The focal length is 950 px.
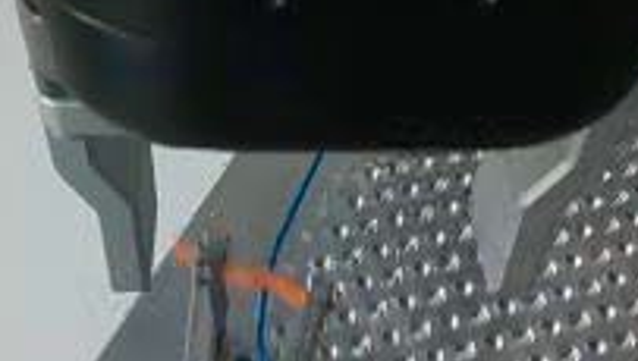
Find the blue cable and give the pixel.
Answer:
(297,205)

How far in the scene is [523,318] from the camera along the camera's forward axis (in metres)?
0.42

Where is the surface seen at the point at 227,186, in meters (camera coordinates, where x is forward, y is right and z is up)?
(0.441, -0.042, -0.003)

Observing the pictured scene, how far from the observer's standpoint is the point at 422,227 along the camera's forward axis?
0.44m

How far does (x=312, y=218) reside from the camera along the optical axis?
43.7 cm

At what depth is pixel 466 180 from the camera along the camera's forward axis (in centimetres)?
46.6

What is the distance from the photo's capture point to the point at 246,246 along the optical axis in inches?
16.54

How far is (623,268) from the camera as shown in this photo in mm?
448

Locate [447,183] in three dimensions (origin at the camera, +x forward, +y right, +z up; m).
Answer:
(0.463, 0.061, -0.002)

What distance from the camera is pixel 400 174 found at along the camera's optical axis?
46.3 centimetres

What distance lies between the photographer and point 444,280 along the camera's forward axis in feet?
1.40
